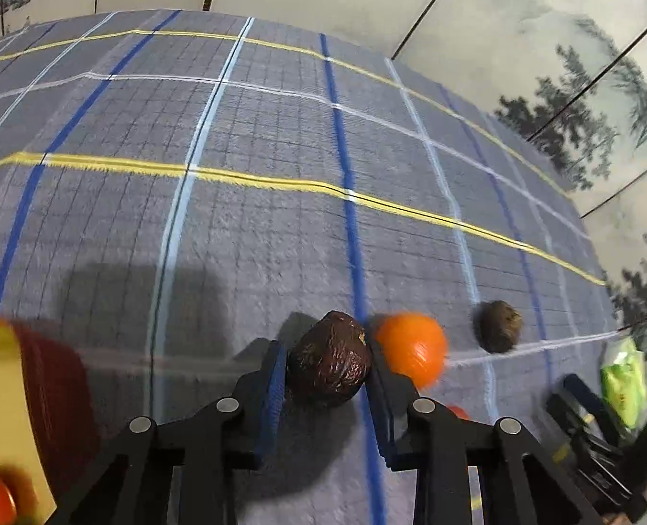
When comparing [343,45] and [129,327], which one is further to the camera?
[343,45]

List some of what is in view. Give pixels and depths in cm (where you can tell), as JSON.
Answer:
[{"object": "small red fruit", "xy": [457, 411]}, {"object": "dark brown wrinkled fruit", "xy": [329, 363], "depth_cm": 9.7}, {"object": "orange", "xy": [411, 349], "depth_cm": 12.4}, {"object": "plaid cloth", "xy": [246, 256], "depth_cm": 14.7}]

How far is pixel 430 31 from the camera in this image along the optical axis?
21.16 inches

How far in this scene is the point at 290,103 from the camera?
21.8 centimetres

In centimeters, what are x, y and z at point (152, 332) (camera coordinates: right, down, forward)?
(-7.7, 3.1, 11.3)

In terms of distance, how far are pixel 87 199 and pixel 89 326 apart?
7.2 centimetres

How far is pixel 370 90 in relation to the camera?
11.22 inches

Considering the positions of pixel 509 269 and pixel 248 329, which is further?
pixel 509 269

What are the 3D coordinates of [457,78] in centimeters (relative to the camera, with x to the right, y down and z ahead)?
(37.0, -51.3, 63.4)

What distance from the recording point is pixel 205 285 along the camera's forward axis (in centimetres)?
13.2

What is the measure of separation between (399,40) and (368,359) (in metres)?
0.798

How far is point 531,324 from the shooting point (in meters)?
0.223

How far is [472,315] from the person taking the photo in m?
0.193

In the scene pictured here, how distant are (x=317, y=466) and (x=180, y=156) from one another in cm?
18.7

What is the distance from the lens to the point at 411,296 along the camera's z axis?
6.96 inches

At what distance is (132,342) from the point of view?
0.107m

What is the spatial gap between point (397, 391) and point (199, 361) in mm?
85
